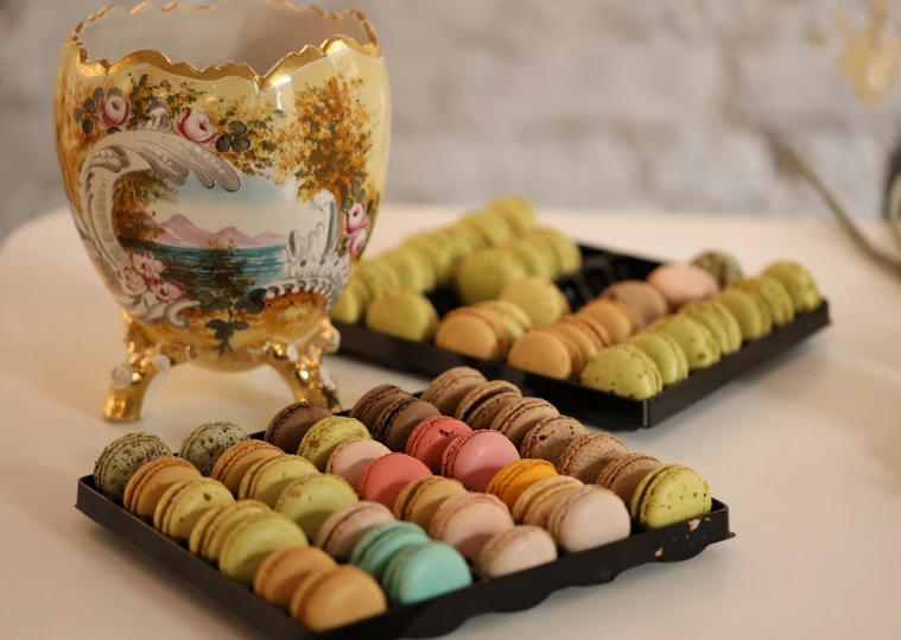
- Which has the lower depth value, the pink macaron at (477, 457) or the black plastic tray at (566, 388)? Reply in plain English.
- It's the pink macaron.
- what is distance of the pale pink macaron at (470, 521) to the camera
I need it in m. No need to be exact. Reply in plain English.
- I'd say 0.95 meters.
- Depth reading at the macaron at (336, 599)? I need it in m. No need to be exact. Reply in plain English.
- The camera is 0.88 meters from the macaron at (336, 599).
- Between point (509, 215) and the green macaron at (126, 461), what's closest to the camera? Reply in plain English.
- The green macaron at (126, 461), I think.
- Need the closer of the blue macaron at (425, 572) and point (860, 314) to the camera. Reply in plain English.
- The closer one is the blue macaron at (425, 572).
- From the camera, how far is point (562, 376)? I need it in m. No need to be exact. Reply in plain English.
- Point (562, 376) sits about 1.23 meters away.
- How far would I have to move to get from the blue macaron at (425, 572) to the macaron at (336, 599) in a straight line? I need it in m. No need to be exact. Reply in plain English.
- Approximately 0.05 meters.
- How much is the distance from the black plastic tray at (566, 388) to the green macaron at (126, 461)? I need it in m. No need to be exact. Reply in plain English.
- I get 0.31 meters.
